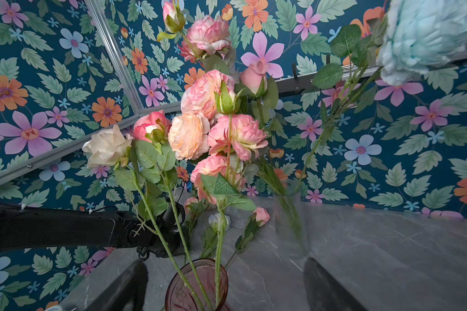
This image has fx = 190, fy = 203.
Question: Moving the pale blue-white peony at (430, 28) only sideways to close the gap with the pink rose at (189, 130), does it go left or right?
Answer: left

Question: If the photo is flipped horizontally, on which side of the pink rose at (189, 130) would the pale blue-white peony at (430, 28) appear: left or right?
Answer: left

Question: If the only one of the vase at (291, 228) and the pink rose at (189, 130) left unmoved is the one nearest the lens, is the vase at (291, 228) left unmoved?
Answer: no

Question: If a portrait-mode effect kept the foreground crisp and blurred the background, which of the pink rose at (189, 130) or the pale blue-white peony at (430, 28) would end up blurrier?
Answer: the pink rose

